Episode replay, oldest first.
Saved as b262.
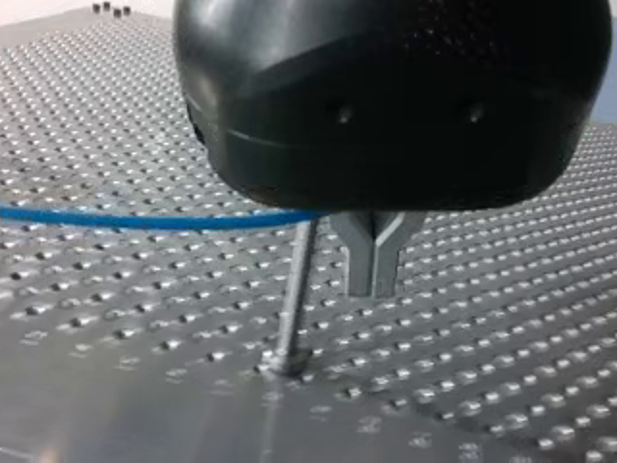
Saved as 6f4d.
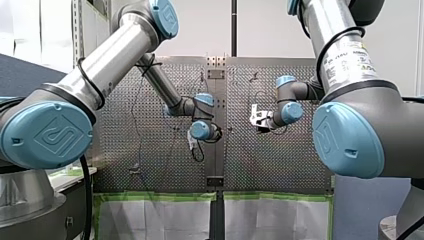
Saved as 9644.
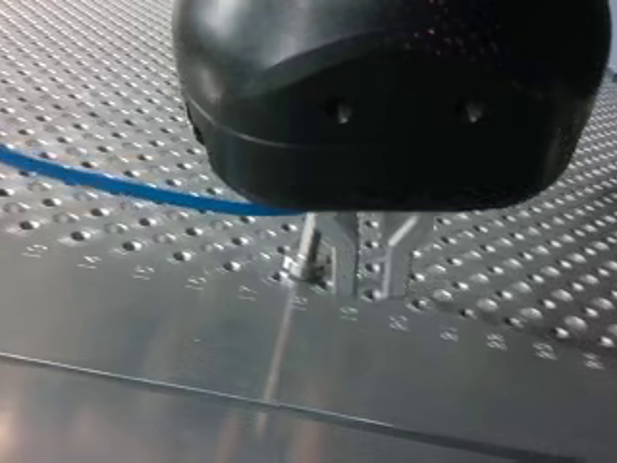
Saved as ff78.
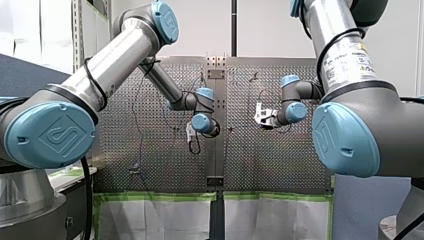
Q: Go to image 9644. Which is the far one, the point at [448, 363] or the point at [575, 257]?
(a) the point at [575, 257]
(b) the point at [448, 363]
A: a
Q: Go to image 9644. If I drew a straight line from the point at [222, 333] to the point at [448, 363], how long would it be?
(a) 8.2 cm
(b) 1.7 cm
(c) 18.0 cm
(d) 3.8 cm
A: a
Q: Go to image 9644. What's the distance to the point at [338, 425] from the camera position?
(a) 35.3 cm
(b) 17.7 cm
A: b
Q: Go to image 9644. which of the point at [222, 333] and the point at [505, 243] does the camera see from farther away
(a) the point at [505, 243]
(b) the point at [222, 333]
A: a
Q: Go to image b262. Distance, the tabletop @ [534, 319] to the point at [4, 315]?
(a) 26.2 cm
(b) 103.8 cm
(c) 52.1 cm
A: a
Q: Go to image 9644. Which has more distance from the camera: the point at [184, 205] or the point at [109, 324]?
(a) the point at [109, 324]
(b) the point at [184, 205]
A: b
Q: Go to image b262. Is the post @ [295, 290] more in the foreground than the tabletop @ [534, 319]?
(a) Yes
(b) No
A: a
